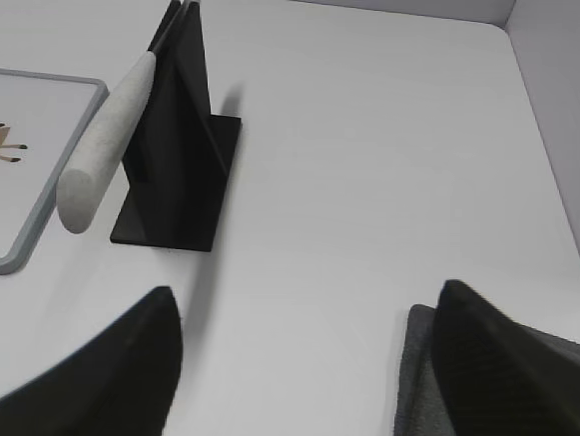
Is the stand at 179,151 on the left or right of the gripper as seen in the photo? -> left
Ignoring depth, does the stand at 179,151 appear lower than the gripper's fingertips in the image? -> no
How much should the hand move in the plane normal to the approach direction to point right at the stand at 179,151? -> 3.7 in left / 1.3 in down
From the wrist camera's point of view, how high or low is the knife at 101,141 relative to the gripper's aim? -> 0.3 in up
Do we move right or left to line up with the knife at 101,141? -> left
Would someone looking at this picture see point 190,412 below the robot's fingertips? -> yes
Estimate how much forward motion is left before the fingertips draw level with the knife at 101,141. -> 5.8 in
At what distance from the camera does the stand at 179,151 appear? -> 14.7 in
